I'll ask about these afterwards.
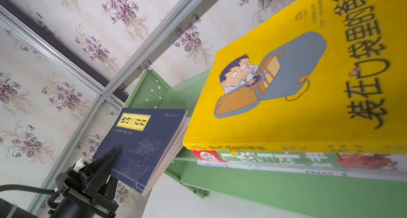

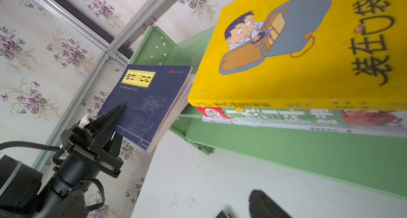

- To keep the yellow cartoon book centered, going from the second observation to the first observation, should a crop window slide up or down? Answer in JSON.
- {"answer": "down"}
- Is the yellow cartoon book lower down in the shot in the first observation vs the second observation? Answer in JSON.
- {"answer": "yes"}
